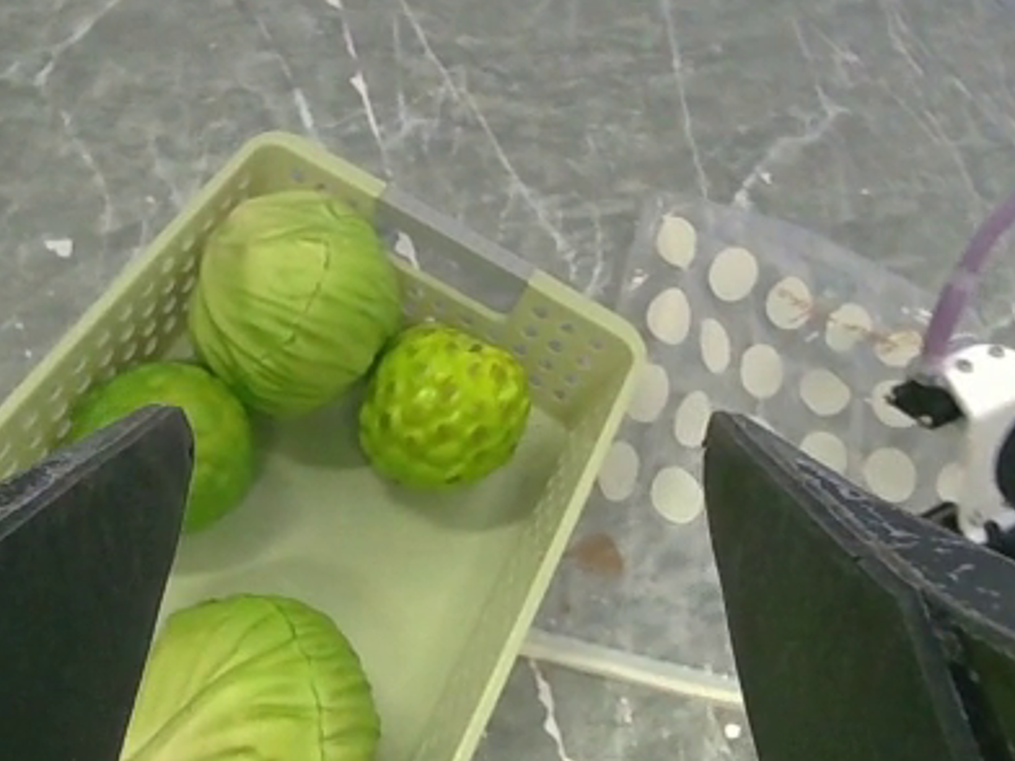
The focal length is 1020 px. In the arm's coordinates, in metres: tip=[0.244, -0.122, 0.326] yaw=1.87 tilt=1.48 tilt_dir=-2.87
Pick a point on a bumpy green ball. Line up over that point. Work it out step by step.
Bumpy green ball: at (444, 412)
Spot straight below the gripper: (287, 746)
Gap right in the picture ≈ 0.052 m
Gap up in the picture ≈ 0.142 m
Picture right, in the arm's axes = (cos(yaw), sin(yaw)) = (cos(1.87), sin(1.87)) = (-0.295, 0.956)
Picture up, in the arm's axes = (-sin(yaw), cos(yaw)) = (-0.956, -0.295)
Move = gap right × picture right + gap up × picture up = 0.052 × (-0.295, 0.956) + 0.142 × (-0.956, -0.295) = (-0.151, 0.008) m
Goal = tip + move = (0.244, -0.122) + (-0.151, 0.008) = (0.093, -0.114) m
Length of the move = √((-0.151)² + 0.008²) = 0.151 m
Already lined up (within 0.02 m)? 0.151 ≥ 0.02, so no
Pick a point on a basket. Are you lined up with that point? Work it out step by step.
Basket: at (431, 581)
Spot straight below the gripper: (287, 746)
Gap right in the picture ≈ 0.067 m
Gap up in the picture ≈ 0.094 m
Picture right, in the arm's axes = (cos(yaw), sin(yaw)) = (cos(1.87), sin(1.87)) = (-0.295, 0.956)
Picture up, in the arm's axes = (-sin(yaw), cos(yaw)) = (-0.956, -0.295)
Move = gap right × picture right + gap up × picture up = 0.067 × (-0.295, 0.956) + 0.094 × (-0.956, -0.295) = (-0.110, 0.036) m
Goal = tip + move = (0.244, -0.122) + (-0.110, 0.036) = (0.134, -0.086) m
Length of the move = √((-0.110)² + 0.036²) = 0.116 m
Lined up (within 0.02 m)? 0.116 ≥ 0.02, so no
